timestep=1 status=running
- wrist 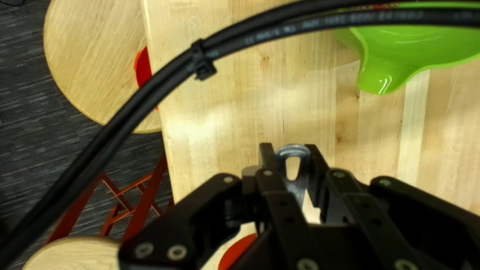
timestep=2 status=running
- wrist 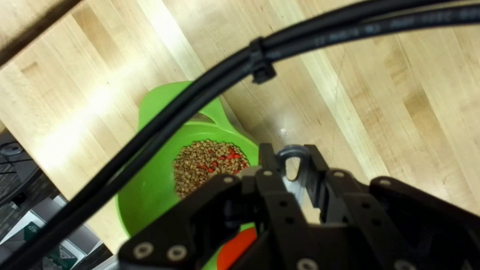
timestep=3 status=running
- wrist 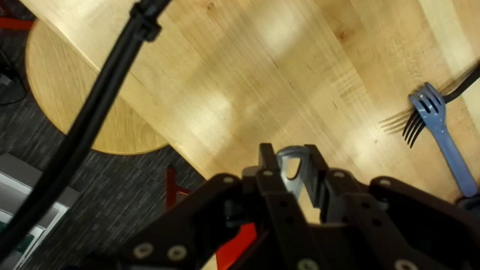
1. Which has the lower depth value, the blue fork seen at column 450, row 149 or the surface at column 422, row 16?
surface at column 422, row 16
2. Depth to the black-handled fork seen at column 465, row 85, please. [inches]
11
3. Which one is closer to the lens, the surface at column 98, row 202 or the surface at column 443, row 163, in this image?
surface at column 443, row 163
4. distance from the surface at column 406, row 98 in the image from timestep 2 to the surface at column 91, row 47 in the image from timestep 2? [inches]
16
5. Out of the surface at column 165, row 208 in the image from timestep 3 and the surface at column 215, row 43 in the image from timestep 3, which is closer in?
surface at column 215, row 43 in the image from timestep 3
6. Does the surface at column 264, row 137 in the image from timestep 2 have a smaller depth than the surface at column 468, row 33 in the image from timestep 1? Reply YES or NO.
NO.
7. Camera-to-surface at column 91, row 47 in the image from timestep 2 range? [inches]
14
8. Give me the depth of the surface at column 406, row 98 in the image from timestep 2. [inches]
13
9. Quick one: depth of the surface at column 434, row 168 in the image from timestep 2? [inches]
14
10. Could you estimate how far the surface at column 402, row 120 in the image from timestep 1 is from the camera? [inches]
12
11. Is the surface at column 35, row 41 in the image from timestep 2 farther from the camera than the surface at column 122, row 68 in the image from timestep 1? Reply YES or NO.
NO.
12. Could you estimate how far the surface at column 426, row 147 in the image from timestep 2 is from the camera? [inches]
14
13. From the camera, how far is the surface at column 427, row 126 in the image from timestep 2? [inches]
13
